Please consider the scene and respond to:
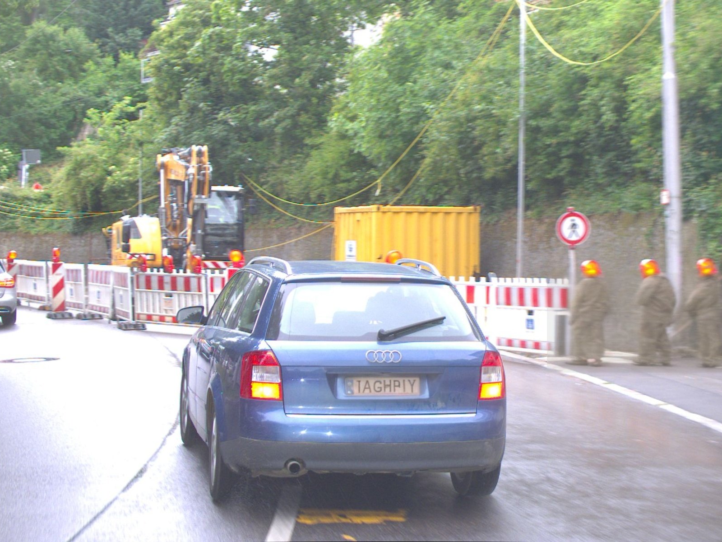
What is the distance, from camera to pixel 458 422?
26.7 feet

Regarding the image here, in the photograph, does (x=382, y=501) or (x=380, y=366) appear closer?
(x=380, y=366)

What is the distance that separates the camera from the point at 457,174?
32179mm

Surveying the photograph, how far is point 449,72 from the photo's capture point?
104 feet

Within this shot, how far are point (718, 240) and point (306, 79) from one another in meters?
26.6

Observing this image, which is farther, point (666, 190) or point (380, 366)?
point (666, 190)

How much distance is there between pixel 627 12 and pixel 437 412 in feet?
60.1

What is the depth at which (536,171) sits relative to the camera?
1103 inches

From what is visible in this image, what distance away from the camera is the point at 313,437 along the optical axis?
797 centimetres

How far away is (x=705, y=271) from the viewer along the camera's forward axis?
21.8 metres

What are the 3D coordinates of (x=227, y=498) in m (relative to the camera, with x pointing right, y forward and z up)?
(-0.72, 8.33, -1.22)

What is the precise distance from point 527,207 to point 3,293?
10268mm

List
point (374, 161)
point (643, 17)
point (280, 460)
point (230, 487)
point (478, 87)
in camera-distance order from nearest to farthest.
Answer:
point (280, 460), point (230, 487), point (643, 17), point (478, 87), point (374, 161)

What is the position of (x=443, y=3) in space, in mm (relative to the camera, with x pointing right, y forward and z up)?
(2145, 40305, 6922)

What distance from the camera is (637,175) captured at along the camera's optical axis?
85.2 ft

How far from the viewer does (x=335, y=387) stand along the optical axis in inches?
315

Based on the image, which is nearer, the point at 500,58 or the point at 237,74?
the point at 500,58

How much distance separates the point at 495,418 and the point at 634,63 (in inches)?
667

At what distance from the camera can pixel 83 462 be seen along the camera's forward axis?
36.2 feet

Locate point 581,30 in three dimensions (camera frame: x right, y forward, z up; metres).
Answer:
(3.78, 26.48, 4.10)

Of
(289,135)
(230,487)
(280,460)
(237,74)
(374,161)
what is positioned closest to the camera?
(280,460)

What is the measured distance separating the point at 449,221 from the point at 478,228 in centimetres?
61

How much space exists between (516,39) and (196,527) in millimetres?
24895
